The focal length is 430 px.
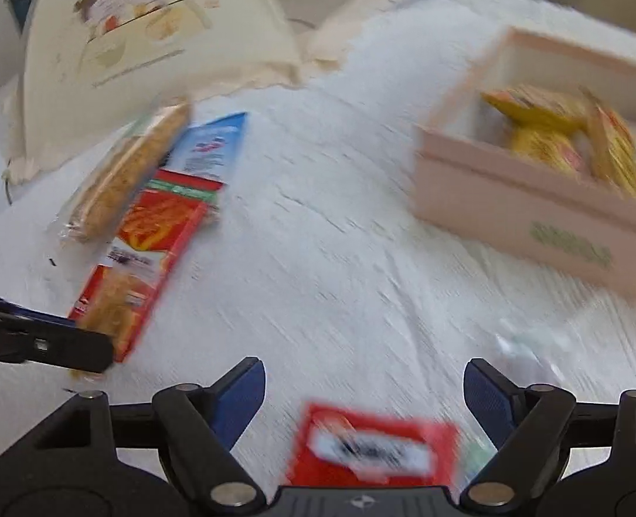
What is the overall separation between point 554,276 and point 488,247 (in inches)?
1.74

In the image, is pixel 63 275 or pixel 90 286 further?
pixel 63 275

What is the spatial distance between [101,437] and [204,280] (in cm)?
20.6

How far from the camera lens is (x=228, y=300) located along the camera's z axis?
0.258 metres

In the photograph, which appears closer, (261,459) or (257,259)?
(261,459)

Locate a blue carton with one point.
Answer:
[213, 141]

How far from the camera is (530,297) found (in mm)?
223

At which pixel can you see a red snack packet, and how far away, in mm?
[373, 448], 185 mm

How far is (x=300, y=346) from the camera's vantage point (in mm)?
230

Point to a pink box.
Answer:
(580, 223)

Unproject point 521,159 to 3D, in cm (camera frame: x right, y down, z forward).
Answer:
(10.1, -5.0, 19.9)

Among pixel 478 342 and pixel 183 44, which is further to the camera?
pixel 183 44

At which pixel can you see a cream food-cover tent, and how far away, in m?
(151,23), 0.411 m

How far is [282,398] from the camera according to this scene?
0.695ft

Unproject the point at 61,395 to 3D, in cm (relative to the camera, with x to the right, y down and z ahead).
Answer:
(-16.3, 8.4, 23.0)

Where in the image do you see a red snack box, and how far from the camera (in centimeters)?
(140, 247), 27.6 centimeters

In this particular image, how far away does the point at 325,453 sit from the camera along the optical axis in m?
0.187

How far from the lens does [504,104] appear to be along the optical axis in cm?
28.4

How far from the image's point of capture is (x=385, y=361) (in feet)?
0.707

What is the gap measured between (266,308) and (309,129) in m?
0.177

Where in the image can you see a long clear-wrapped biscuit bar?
(121, 176)

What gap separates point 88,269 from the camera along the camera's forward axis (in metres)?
0.299

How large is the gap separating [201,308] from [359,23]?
41.4cm
